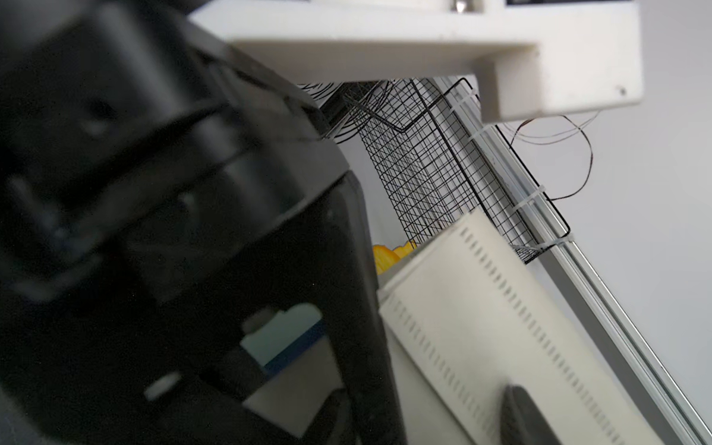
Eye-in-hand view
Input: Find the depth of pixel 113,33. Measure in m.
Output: 0.045 m
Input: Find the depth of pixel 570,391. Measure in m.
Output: 0.095 m
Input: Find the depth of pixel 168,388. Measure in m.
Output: 0.093 m
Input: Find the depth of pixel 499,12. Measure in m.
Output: 0.070 m
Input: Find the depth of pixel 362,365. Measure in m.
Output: 0.089 m
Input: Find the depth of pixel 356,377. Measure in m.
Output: 0.090 m
